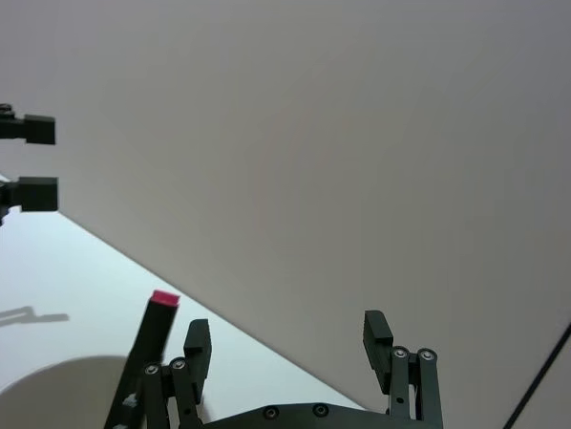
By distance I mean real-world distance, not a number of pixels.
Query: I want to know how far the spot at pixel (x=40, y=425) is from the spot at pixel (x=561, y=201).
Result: 32.0 centimeters.
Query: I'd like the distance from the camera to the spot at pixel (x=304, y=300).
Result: 37.1 centimeters.
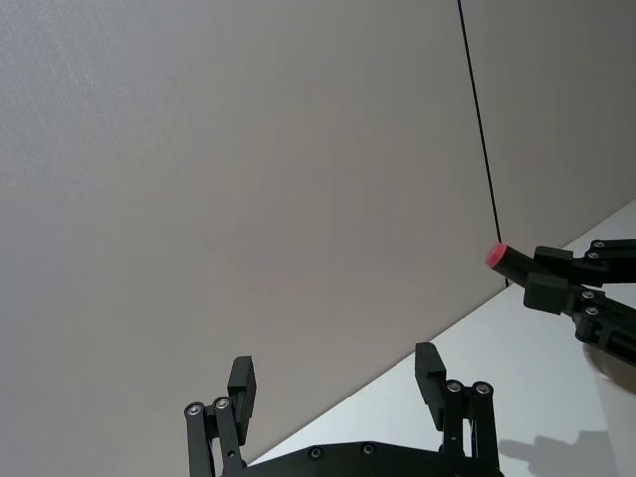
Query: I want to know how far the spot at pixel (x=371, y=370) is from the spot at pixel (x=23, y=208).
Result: 33.2 centimeters.
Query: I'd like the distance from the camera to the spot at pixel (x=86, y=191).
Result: 26.8 centimeters.
